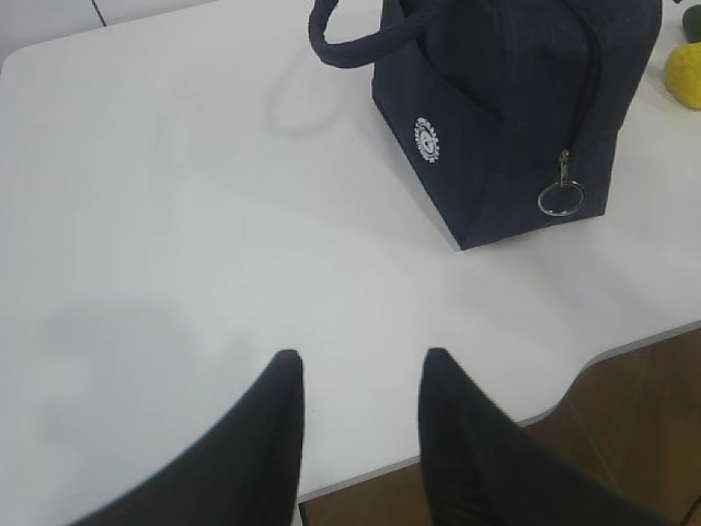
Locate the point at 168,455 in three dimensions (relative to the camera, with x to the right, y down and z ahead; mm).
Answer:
(-120, 138, 356)

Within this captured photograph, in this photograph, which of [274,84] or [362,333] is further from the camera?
[274,84]

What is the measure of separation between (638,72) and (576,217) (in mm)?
116

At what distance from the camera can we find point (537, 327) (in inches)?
14.89

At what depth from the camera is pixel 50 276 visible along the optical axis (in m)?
0.452

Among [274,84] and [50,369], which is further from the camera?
[274,84]

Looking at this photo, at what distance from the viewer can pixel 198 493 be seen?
0.219 ft

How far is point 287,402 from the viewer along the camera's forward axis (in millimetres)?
94

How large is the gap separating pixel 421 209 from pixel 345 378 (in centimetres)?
15.7

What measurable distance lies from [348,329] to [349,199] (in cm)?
12.3

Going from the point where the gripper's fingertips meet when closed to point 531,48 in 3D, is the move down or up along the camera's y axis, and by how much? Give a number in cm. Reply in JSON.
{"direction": "up", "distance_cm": 13.9}

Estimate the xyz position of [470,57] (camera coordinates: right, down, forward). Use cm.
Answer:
(7.2, -11.3, 32.7)

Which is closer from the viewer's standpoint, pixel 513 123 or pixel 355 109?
pixel 513 123

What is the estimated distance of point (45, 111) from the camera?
581 mm

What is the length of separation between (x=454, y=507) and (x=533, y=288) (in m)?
0.329

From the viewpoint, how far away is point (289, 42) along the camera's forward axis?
0.602 m

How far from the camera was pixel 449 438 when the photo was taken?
90 mm

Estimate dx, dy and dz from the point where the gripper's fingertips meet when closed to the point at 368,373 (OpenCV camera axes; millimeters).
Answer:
(10, 57, 252)

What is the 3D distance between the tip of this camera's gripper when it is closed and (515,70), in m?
0.241

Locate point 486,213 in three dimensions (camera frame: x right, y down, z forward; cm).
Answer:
(9.7, -2.3, 38.5)

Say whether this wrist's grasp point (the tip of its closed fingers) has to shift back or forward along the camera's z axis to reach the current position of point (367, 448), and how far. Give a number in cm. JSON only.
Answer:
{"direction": "forward", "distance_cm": 22.4}

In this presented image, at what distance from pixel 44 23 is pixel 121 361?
19.43 inches

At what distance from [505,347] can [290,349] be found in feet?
0.496

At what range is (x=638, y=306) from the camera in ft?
1.243

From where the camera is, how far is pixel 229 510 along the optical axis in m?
0.063
